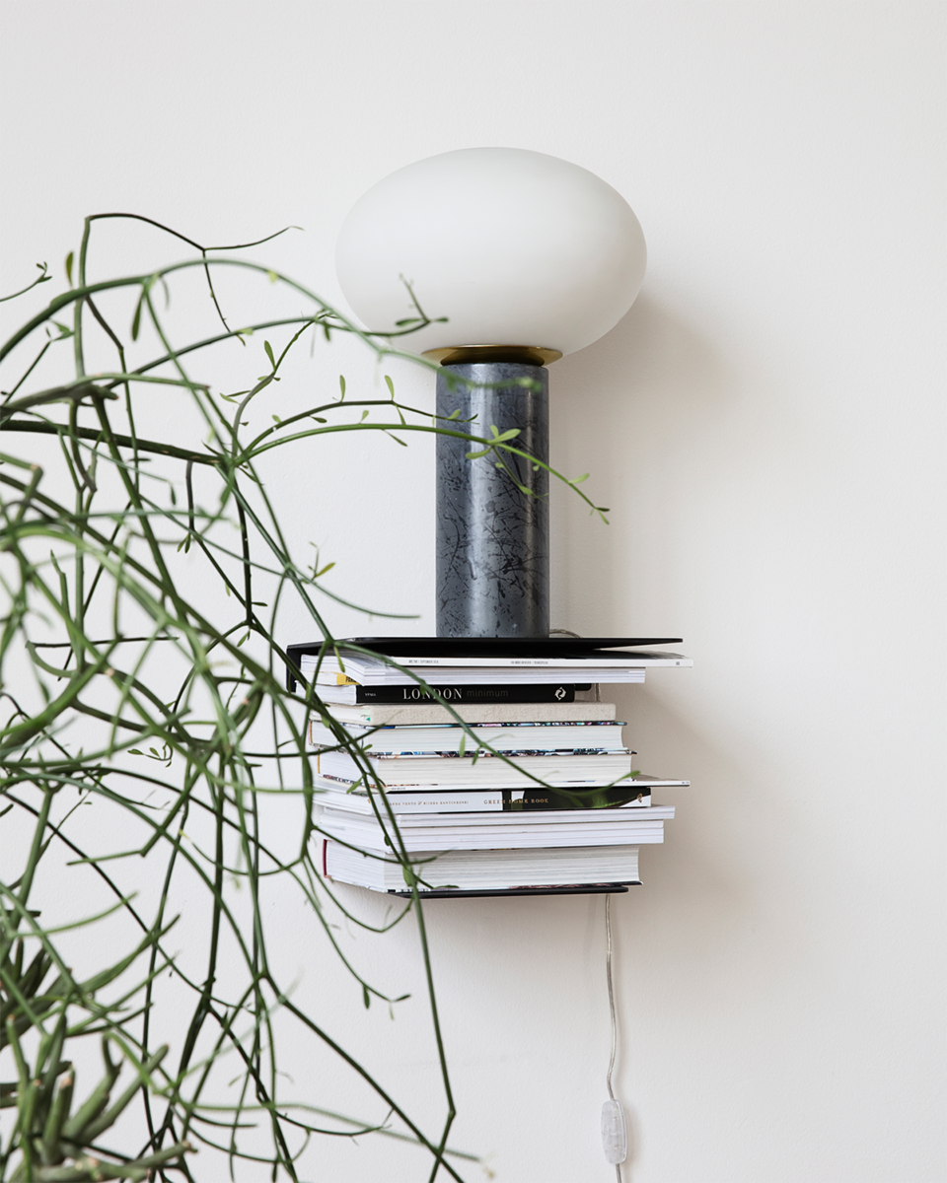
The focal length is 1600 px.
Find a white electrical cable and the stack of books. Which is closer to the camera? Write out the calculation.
White electrical cable: at (611, 1106), depth ≈ 133.3 cm
Stack of books: at (478, 769), depth ≈ 118.6 cm
Compare the depths: 118.6 < 133.3
Answer: stack of books
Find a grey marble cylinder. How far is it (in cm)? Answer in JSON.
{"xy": [493, 504], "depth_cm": 121.7}
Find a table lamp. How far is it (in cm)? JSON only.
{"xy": [492, 343], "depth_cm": 120.5}
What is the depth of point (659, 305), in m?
1.38
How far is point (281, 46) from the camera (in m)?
1.32
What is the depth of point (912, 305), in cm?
141.8
